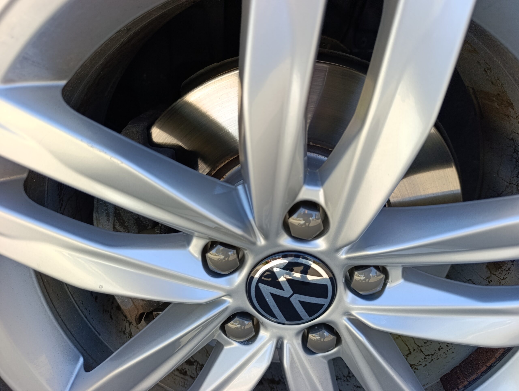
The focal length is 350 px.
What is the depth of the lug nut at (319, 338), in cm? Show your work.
Endpoints: (307, 338), (336, 338)
Physical size ~ 2.4 cm
Size in pixels = 336 - 307 = 29 px
Distance = focal length * physical size / size in pixels = 350 * 2.4 / 29 = 29.0 cm
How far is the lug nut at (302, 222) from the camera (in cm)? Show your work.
Endpoints: (286, 217), (324, 217)
Physical size ~ 2.6 cm
Size in pixels = 324 - 286 = 38 px
Distance = focal length * physical size / size in pixels = 350 * 2.6 / 38 = 23.9 cm
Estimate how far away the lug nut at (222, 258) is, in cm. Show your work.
Endpoints: (206, 258), (239, 258)
Physical size ~ 2.5 cm
Size in pixels = 239 - 206 = 33 px
Distance = focal length * physical size / size in pixels = 350 * 2.5 / 33 = 26.5 cm
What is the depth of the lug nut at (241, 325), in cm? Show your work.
Endpoints: (224, 326), (254, 326)
Physical size ~ 2.4 cm
Size in pixels = 254 - 224 = 30 px
Distance = focal length * physical size / size in pixels = 350 * 2.4 / 30 = 28.0 cm
